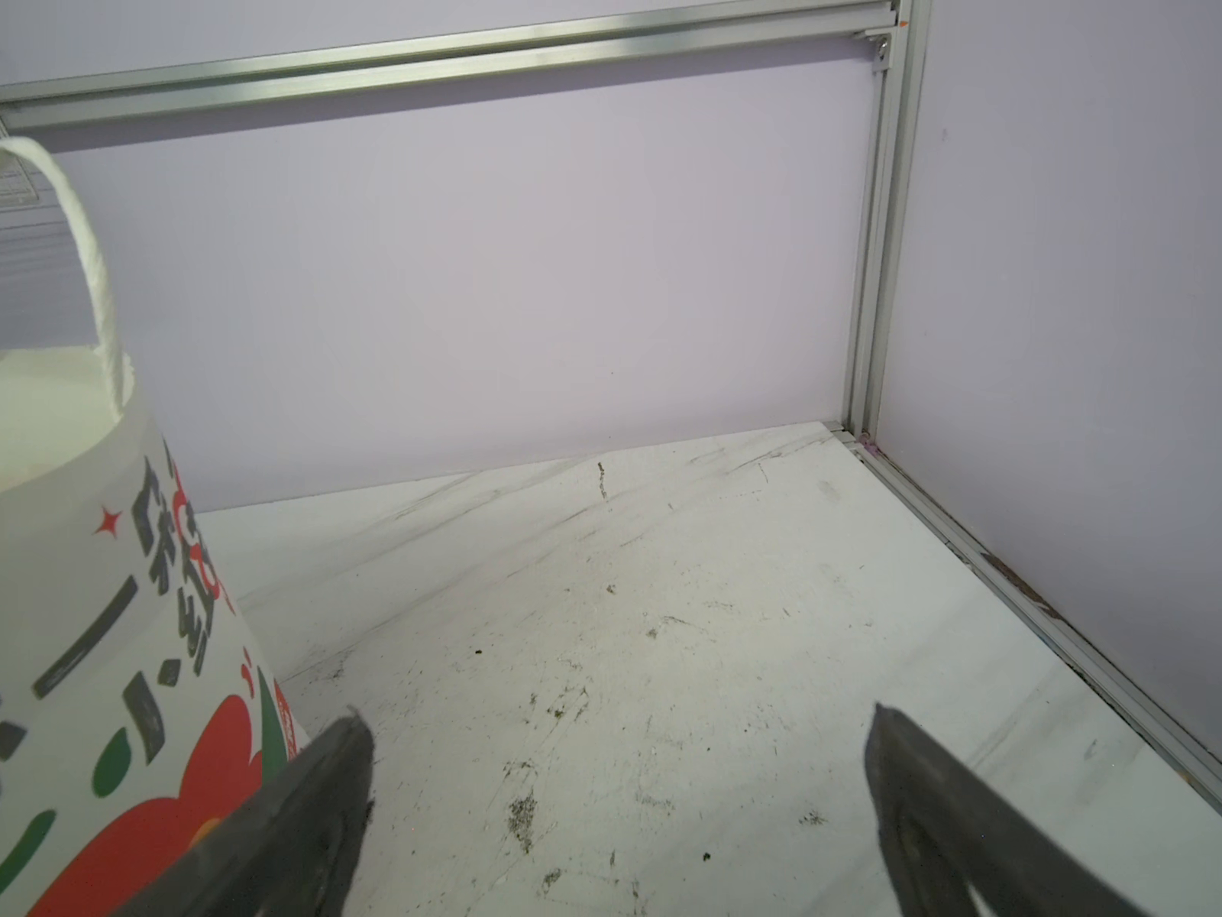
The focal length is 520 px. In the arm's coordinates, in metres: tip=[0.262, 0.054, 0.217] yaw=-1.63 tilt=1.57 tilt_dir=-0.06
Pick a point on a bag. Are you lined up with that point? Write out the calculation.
Bag: at (92, 720)
Spot straight below the gripper: below the picture
Error right in the picture ~ -0.127 m
Error up in the picture ~ 0.024 m
Picture right, in the arm's axes = (cos(yaw), sin(yaw)) = (cos(-1.63), sin(-1.63)) = (-0.059, -0.998)
Picture up, in the arm's axes = (-sin(yaw), cos(yaw)) = (0.998, -0.059)
Move = error right * picture right + error up * picture up = -0.127 * (-0.059, -0.998) + 0.024 * (0.998, -0.059) = (0.031, 0.125) m
New position = tip + move = (0.262, 0.054) + (0.031, 0.125) = (0.293, 0.179) m
Distance to move = sqrt(0.031**2 + 0.125**2) = 0.129 m
Lined up (within 0.02 m)? 0.129 >= 0.02, so no
